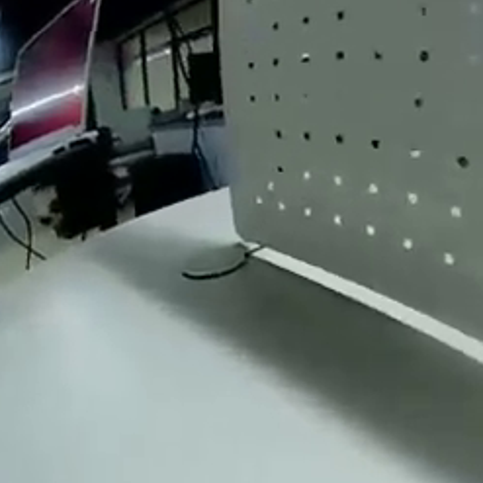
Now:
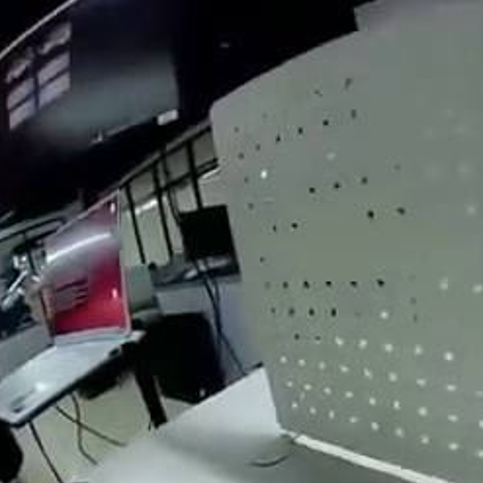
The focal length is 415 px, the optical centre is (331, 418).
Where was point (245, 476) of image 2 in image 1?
[173, 290]
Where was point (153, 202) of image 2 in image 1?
[167, 51]
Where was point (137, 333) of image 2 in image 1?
[91, 133]
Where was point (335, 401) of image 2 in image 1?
[317, 192]
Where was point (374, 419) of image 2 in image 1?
[372, 220]
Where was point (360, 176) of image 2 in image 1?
out of view
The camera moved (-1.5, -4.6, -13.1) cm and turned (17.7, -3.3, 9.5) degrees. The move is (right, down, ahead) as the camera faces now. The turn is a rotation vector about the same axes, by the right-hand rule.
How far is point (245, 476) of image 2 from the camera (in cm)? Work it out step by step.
In image 1: (173, 290)
Lens distortion: too large to triangulate
Depth by eye: about 42.7 cm
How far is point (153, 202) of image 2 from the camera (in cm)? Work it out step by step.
In image 1: (167, 51)
Lens distortion: too large to triangulate
Depth by eye: about 475.4 cm
